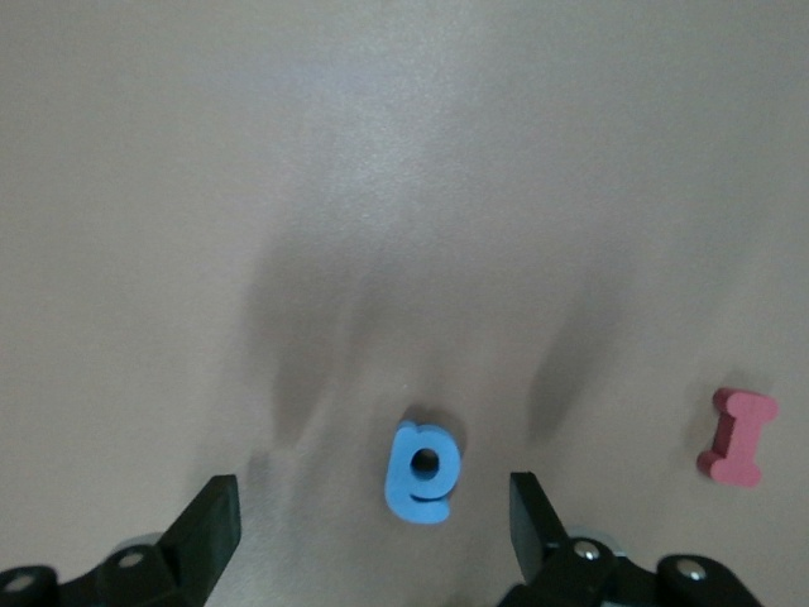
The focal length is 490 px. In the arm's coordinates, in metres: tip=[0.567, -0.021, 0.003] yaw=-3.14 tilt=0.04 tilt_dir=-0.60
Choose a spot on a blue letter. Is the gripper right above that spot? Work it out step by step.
Blue letter: at (420, 472)
Going straight down, the gripper lands at: (376, 475)
Offset right in the picture ~ 0.016 m
Offset up in the picture ~ 0.001 m
Picture right, in the arm's axes = (cos(yaw), sin(yaw)) = (cos(-3.14), sin(-3.14)) = (-1.000, -0.002)
Picture up, in the arm's axes = (-sin(yaw), cos(yaw)) = (0.002, -1.000)
Move = offset right * picture right + offset up * picture up = 0.016 * (-1.000, -0.002) + 0.001 * (0.002, -1.000) = (-0.016, -0.001) m
New position = tip + move = (0.567, -0.021) + (-0.016, -0.001) = (0.551, -0.022) m
Length of the move = sqrt((-0.016)**2 + (-0.001)**2) = 0.016 m
Lined up (within 0.02 m)? 0.016 < 0.02, so yes
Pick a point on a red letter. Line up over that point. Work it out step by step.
Red letter: at (736, 436)
Going straight down, the gripper lands at: (376, 475)
Offset right in the picture ~ 0.122 m
Offset up in the picture ~ 0.014 m
Picture right, in the arm's axes = (cos(yaw), sin(yaw)) = (cos(-3.14), sin(-3.14)) = (-1.000, -0.002)
Picture up, in the arm's axes = (-sin(yaw), cos(yaw)) = (0.002, -1.000)
Move = offset right * picture right + offset up * picture up = 0.122 * (-1.000, -0.002) + 0.014 * (0.002, -1.000) = (-0.122, -0.014) m
New position = tip + move = (0.567, -0.021) + (-0.122, -0.014) = (0.445, -0.035) m
Length of the move = sqrt((-0.122)**2 + (-0.014)**2) = 0.123 m
Lined up before moving (within 0.02 m)? 0.123 >= 0.02, so no
